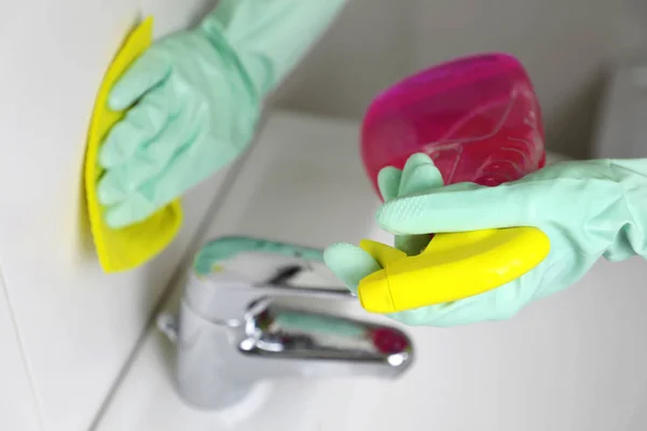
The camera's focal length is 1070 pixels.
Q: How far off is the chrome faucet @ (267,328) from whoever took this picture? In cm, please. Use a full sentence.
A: From the lens, the chrome faucet @ (267,328) is about 73.8 cm away.
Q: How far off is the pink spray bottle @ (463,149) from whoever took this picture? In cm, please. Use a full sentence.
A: From the lens, the pink spray bottle @ (463,149) is about 70.4 cm away.
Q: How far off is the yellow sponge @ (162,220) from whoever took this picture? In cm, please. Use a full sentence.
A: From the lens, the yellow sponge @ (162,220) is about 72.9 cm away.
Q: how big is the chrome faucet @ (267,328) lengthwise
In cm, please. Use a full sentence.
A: Measured along its longest side, the chrome faucet @ (267,328) is about 17.2 cm.
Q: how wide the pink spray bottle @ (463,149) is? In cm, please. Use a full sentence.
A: Width-wise, the pink spray bottle @ (463,149) comes in at 11.6 cm.
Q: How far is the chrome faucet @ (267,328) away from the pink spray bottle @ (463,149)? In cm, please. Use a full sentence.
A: The Euclidean distance from the chrome faucet @ (267,328) to the pink spray bottle @ (463,149) measures 18.2 cm.
